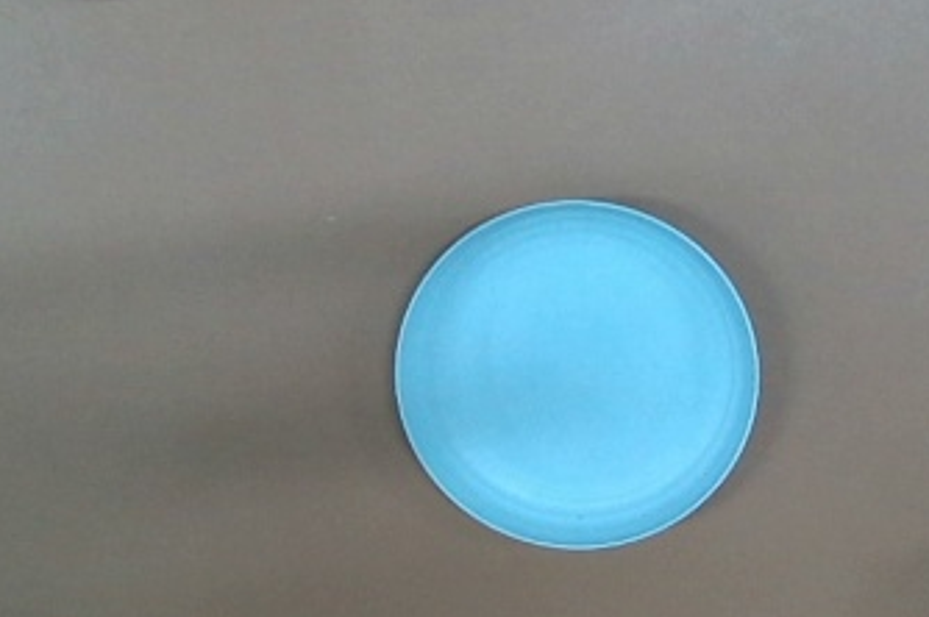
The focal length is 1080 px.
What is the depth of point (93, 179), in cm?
59.3
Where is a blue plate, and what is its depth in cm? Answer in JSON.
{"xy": [579, 376], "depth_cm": 60.9}
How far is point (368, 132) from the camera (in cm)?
58.4
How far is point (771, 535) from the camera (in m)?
0.631
